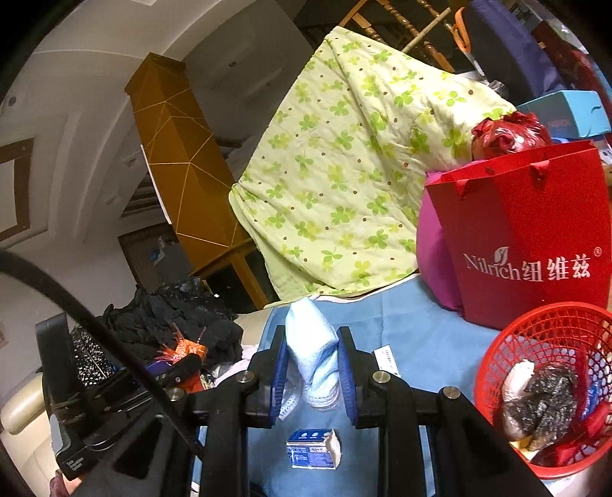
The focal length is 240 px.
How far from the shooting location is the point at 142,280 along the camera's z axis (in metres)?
3.67

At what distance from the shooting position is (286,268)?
1.36 meters

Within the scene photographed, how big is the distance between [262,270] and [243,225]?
299 millimetres

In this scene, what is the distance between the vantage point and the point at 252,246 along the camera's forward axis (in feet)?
4.52

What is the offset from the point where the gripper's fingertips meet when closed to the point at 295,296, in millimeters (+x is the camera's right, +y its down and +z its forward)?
(-85, 120, 1228)

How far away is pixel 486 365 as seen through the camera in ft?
0.65

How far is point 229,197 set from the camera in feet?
4.49

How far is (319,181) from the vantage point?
1.17 meters

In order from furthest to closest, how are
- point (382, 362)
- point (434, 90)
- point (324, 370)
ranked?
point (434, 90)
point (382, 362)
point (324, 370)

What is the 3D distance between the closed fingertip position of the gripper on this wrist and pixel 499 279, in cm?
36.0

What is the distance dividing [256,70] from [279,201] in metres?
2.43

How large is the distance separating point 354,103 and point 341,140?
231mm

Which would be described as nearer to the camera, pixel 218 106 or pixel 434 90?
pixel 434 90

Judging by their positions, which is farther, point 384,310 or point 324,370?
point 384,310

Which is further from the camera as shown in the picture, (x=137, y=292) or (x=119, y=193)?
(x=119, y=193)

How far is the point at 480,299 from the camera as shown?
0.38m

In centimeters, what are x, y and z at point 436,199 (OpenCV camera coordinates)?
(22.8, -12.5, 36.7)

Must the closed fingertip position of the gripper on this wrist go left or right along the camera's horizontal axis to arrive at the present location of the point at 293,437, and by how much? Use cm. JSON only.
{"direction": "left", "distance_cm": 3.1}

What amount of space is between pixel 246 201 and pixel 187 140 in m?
0.59

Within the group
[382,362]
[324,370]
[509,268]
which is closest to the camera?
[324,370]

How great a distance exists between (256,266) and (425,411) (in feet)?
4.45

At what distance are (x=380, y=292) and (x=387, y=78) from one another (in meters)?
0.91

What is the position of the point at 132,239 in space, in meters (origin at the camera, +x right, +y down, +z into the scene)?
(-3.535, -0.591, 3.677)

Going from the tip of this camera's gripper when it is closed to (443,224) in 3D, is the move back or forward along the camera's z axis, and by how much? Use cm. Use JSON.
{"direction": "forward", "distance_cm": 25.8}

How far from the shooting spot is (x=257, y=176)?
4.243 feet

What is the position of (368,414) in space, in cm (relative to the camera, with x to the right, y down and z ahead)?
(1.9, 4.8, 6.5)

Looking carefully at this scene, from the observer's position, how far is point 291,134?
45.24 inches
